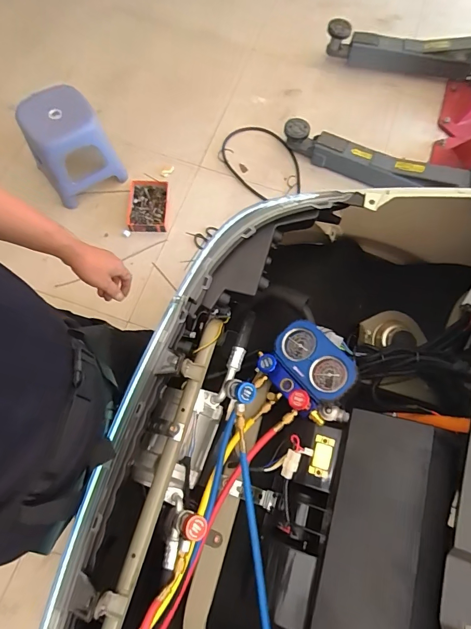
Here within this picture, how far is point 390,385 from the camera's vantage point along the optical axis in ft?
2.37

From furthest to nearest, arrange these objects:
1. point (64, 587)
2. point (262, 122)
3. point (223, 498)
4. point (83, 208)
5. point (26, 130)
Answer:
1. point (262, 122)
2. point (83, 208)
3. point (26, 130)
4. point (223, 498)
5. point (64, 587)

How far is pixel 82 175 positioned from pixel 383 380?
142.6 centimetres

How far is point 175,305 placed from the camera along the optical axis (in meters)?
0.65

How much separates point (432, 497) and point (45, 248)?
66.6cm

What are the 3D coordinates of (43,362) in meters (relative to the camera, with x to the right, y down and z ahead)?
(-0.180, 0.045, 0.357)

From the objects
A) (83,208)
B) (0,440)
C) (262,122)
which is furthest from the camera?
(262,122)

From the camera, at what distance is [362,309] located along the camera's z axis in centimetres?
89.6

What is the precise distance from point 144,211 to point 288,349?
45.51 inches

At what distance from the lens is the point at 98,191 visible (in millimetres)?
1623

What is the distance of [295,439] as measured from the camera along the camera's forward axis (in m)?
0.62

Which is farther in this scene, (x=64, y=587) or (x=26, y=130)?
(x=26, y=130)

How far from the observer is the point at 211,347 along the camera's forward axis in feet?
2.03

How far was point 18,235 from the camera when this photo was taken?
1.701 ft

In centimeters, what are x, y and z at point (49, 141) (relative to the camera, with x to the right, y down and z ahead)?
(-69.0, -64.0, 140.9)

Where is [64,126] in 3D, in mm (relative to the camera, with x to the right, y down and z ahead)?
(-632, -693, 1403)

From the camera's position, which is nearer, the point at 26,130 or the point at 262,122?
the point at 26,130

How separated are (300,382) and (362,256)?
47.3 centimetres

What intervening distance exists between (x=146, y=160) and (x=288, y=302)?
131.8 centimetres

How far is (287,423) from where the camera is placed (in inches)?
25.33

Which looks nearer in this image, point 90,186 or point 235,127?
point 90,186

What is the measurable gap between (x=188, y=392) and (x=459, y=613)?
40.7 centimetres

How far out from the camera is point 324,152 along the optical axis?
1723 mm
